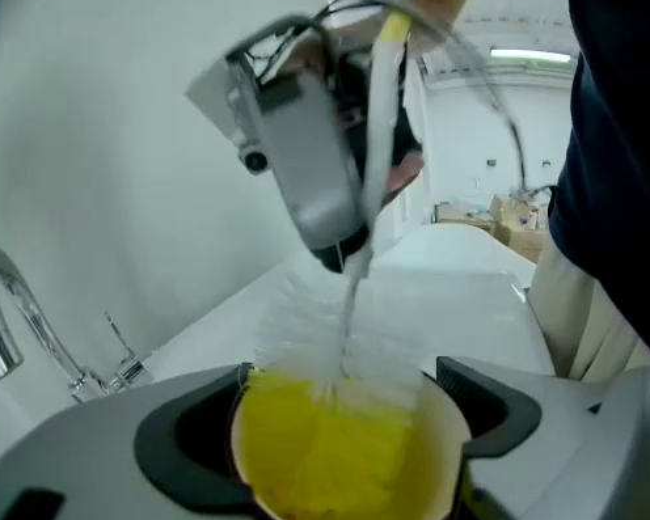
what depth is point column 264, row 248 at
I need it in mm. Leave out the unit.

563

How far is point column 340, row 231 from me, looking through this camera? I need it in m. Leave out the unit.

0.070

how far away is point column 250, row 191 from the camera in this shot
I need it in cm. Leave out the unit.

51.8

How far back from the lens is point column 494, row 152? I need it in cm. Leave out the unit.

240.4

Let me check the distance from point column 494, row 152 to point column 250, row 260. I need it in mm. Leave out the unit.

3970

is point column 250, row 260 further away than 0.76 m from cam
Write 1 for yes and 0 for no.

0

